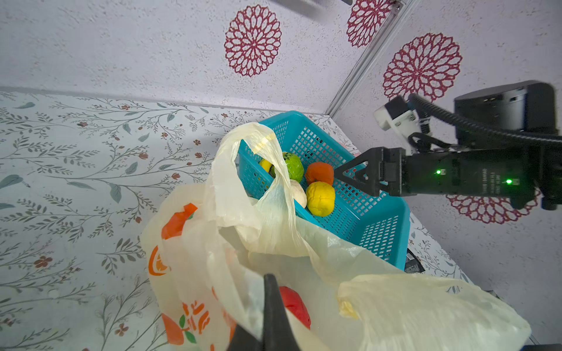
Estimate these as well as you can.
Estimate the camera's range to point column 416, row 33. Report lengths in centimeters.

62.4 cm

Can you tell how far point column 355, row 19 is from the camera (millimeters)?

626 mm

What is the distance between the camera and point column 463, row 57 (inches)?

21.4 in

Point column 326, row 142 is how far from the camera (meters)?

0.507 m

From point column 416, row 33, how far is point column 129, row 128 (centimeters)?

86.8 cm

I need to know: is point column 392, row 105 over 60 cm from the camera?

no

